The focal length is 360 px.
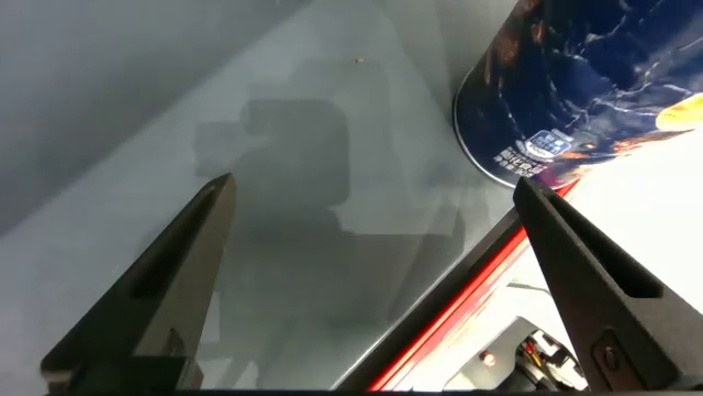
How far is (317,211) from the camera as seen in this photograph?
0.516ft

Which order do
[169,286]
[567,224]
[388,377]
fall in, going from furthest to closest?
[388,377] > [567,224] > [169,286]

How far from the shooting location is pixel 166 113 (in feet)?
0.549

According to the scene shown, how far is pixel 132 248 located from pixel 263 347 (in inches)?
2.79

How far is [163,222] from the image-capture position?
157mm

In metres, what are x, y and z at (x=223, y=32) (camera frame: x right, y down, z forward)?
(-0.062, -0.086, 0.176)

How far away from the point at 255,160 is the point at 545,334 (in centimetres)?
94.7

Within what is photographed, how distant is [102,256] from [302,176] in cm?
9.2

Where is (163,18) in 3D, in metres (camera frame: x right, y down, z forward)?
(-0.092, -0.094, 0.178)

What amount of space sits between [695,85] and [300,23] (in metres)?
0.154

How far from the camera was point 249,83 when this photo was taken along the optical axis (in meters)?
0.170

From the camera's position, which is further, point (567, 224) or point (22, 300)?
point (22, 300)

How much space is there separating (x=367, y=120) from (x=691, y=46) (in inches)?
4.46

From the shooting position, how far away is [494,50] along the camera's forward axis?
0.402 feet

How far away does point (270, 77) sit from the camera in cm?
17.1

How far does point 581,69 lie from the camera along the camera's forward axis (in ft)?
0.290

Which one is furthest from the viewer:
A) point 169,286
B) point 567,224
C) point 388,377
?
point 388,377

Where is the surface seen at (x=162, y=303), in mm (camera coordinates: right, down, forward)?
(-39, 20, 75)

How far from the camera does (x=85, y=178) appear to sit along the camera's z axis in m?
0.161

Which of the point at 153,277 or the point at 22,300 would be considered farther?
the point at 22,300

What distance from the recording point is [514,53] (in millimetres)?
109

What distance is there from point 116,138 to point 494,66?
0.163 meters
